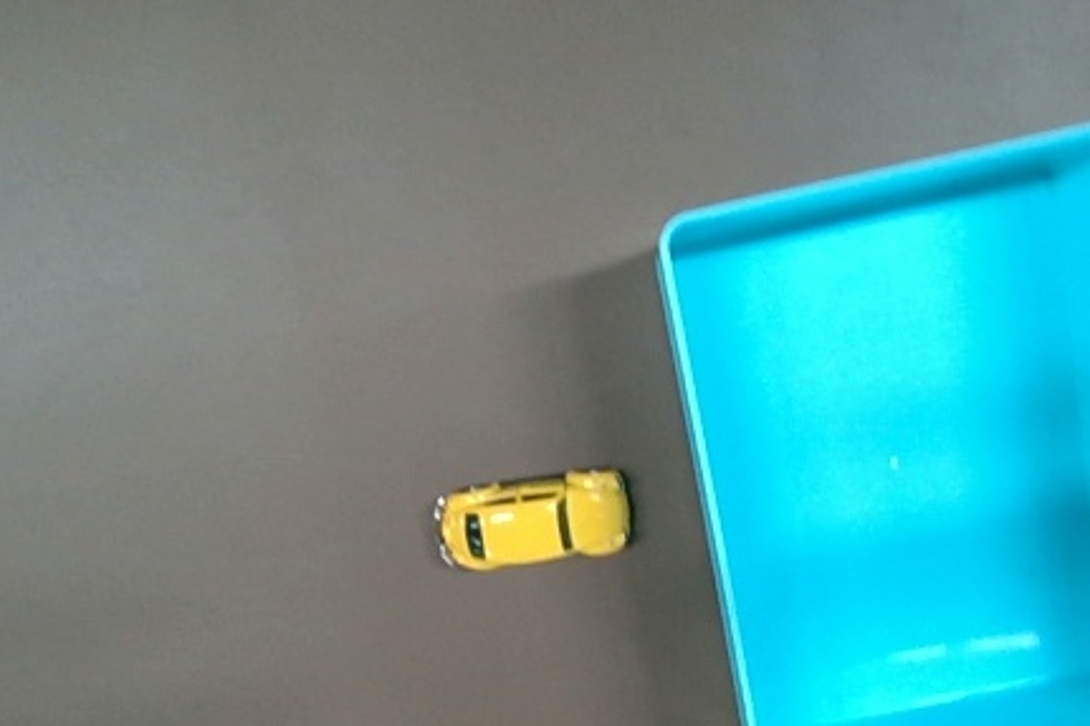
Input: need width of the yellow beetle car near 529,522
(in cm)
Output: 4.6 cm
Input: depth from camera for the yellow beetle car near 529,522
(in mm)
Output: 530 mm
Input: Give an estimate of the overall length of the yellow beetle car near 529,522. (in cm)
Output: 10.7 cm
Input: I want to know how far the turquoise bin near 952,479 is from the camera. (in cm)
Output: 55.3 cm
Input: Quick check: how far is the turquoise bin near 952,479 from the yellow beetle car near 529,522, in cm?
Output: 24.2 cm
